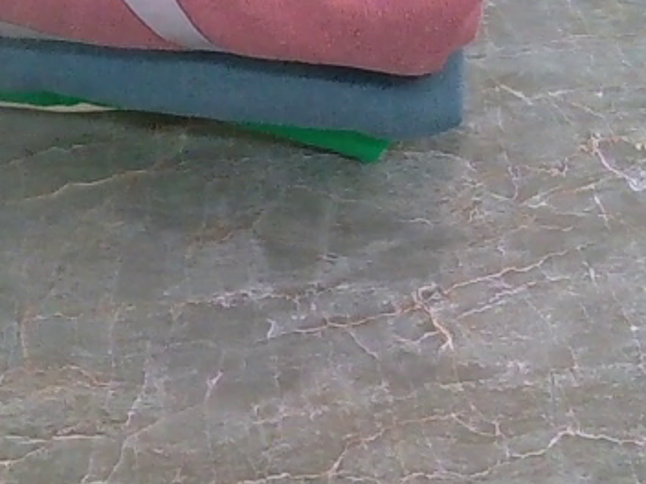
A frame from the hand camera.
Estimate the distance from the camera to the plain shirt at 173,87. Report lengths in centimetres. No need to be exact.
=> ~21 cm
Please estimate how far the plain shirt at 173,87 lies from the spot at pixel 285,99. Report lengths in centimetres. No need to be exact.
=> ~3 cm
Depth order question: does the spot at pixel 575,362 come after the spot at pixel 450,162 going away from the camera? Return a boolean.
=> False
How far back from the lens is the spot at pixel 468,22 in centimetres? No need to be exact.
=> ~17 cm
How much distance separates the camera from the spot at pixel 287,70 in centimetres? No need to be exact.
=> ~20 cm
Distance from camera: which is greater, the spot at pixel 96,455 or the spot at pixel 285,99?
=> The spot at pixel 285,99
